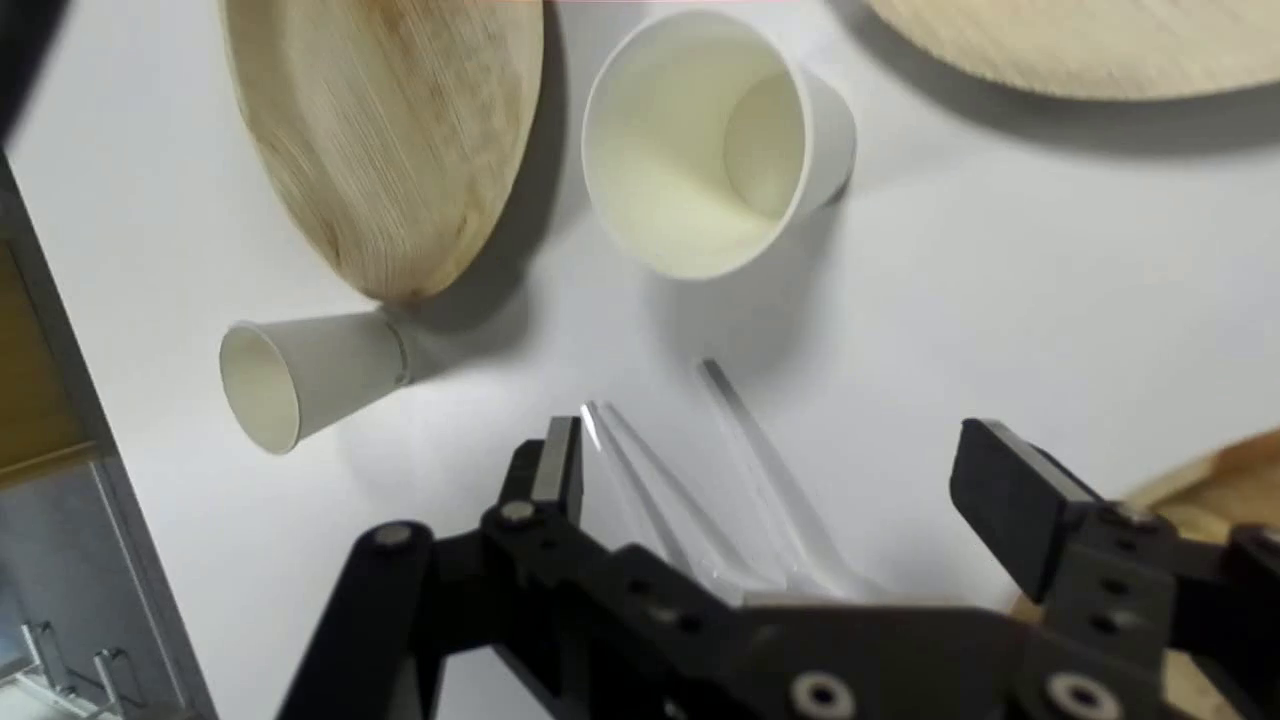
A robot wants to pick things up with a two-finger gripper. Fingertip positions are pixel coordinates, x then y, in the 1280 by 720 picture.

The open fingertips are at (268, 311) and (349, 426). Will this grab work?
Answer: Yes

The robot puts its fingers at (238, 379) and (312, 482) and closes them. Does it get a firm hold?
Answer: No

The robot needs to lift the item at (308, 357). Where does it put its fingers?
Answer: [[275, 304], [326, 447]]

